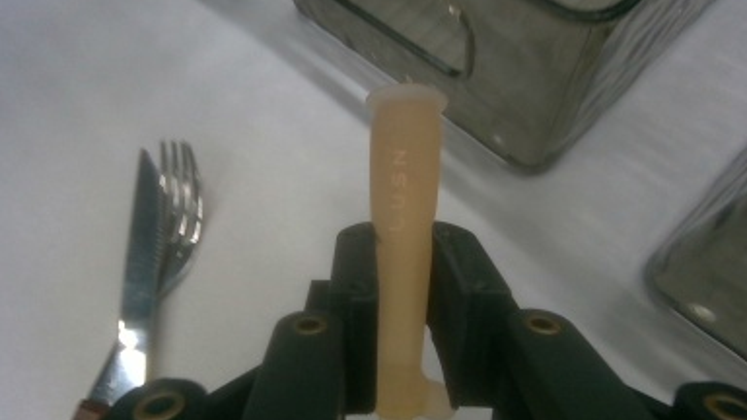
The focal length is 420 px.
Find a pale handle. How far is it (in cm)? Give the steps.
Location: (407, 105)
Opposite edges: (406, 84), (406, 419)
Span in the image = 419 - 84 = 335 px
Physical span ≈ 6.7 cm
Depth = focal length * physical span / span in the image = 420 * 6.7 / 335 = 8.4 cm
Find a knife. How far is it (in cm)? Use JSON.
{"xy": [123, 374], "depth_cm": 15.6}
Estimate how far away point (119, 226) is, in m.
0.187
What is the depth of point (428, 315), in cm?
8.8
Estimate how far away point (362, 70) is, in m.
0.192
